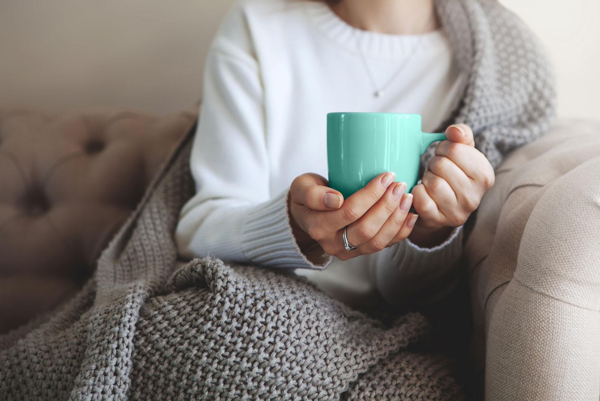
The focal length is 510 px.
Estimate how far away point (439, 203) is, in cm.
51.6
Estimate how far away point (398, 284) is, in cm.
70.0
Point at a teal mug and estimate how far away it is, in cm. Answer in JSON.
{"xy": [373, 148], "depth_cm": 49.1}
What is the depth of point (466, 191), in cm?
51.5
